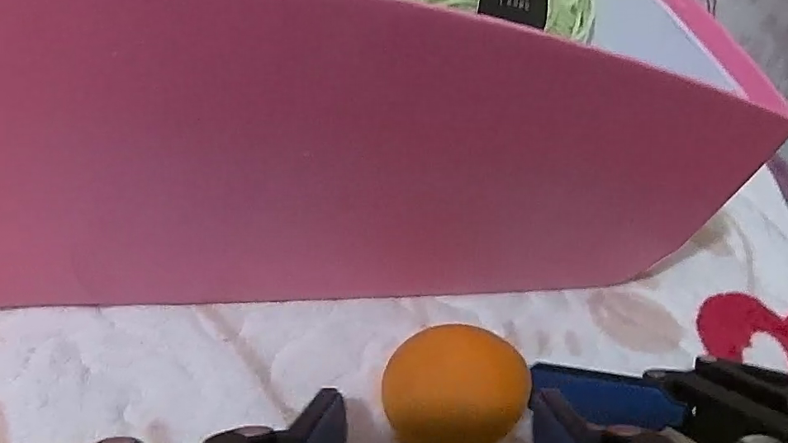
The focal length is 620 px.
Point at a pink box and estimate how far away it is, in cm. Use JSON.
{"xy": [149, 87], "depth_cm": 10.9}
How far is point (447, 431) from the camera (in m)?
0.163
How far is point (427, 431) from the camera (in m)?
0.163
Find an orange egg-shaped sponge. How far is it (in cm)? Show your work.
Location: (453, 384)
Opposite edges: (393, 428), (516, 350)
Size in pixels = √((516 - 393)² + (428 - 350)²) = 146 px
True size ≈ 4.1 cm
Depth = focal length · true size / size in pixels = 620 · 4.1 / 146 = 17.4 cm
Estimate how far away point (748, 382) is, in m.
0.187
